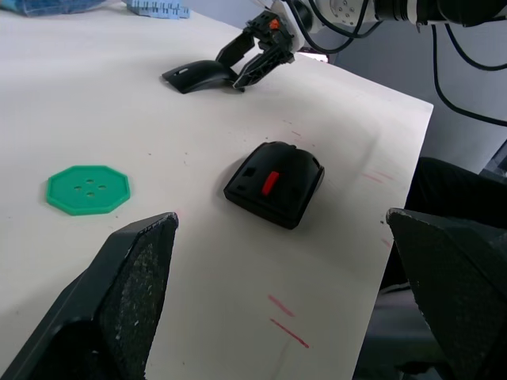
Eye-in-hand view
Query: Say which is more distant from the camera: the shiny black curved mouse cover at (201, 74) or the green octagonal disc.
[A] the green octagonal disc
[B] the shiny black curved mouse cover
Result: B
Query: Ignore everything else; how wide is the black oval mouse at (273, 185)? In inches, please. Roughly is fine.
Result: 2in.
Query: Measured side to side, is the shiny black curved mouse cover at (201, 74) larger than 0.6in?
[A] No
[B] Yes
Result: B
